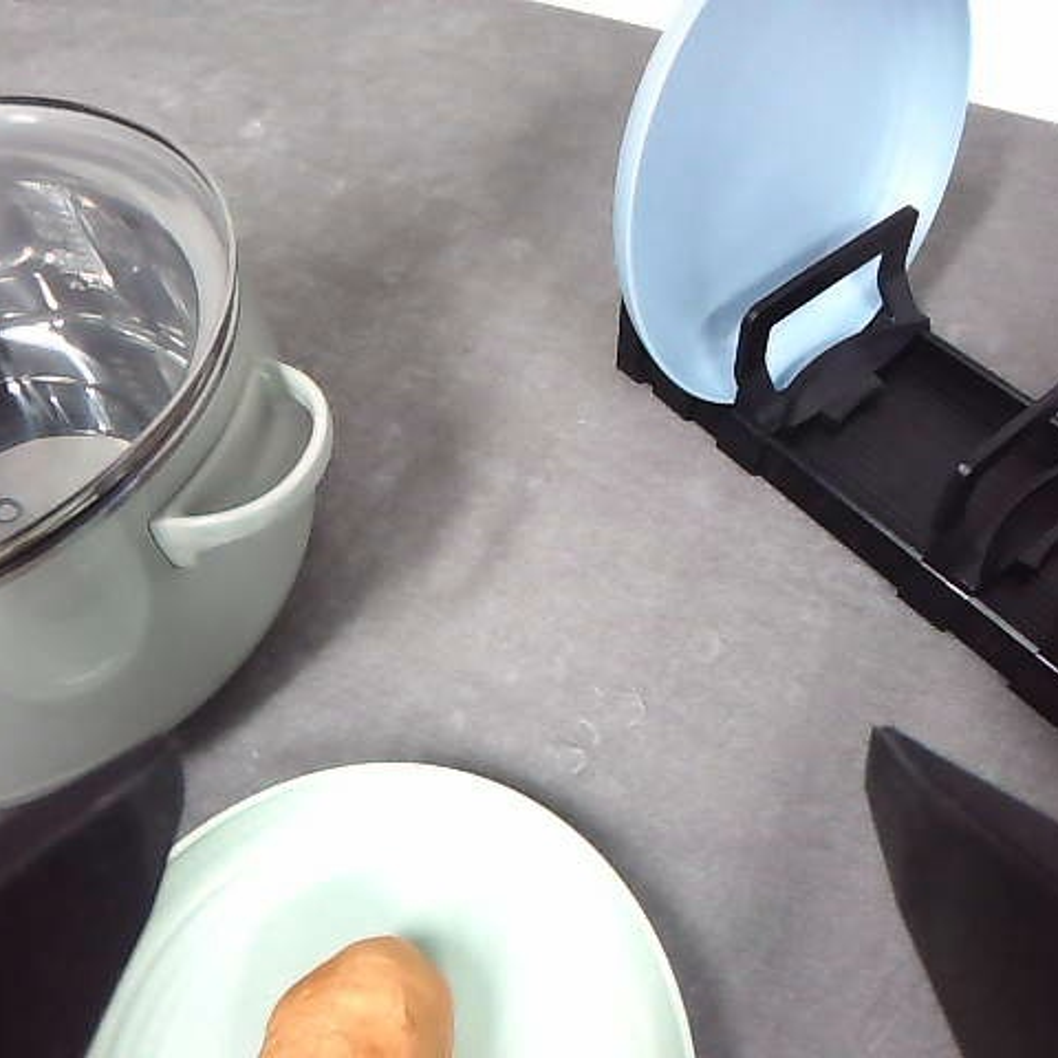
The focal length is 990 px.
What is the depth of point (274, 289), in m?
0.533
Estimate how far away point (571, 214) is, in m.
0.564
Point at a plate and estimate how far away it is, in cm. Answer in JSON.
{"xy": [435, 858], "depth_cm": 35.3}
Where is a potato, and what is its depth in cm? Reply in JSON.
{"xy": [378, 1001], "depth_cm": 28.5}
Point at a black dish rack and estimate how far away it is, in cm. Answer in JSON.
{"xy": [1015, 527], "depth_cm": 40.9}
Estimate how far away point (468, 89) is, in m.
0.637
